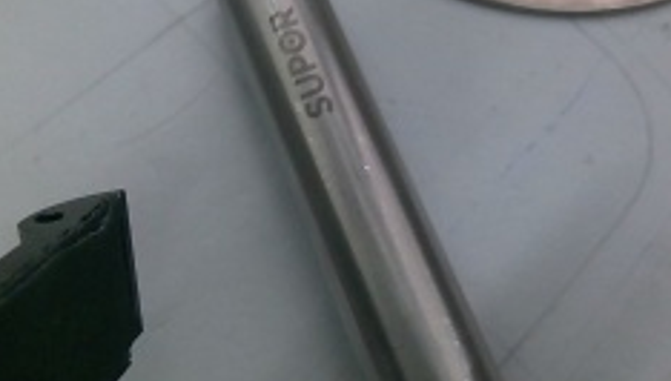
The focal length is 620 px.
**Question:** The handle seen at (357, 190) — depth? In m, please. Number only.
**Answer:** 0.115

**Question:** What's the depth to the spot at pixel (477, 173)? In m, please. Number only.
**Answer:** 0.132

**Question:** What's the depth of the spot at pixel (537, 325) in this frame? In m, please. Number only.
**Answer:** 0.122

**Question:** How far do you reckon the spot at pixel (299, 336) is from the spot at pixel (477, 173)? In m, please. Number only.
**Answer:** 0.050

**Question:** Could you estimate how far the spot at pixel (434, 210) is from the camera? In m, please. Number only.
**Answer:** 0.129

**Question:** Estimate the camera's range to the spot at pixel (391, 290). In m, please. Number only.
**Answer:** 0.109

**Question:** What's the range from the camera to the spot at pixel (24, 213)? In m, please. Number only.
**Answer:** 0.127

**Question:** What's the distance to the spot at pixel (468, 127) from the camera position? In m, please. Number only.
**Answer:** 0.135

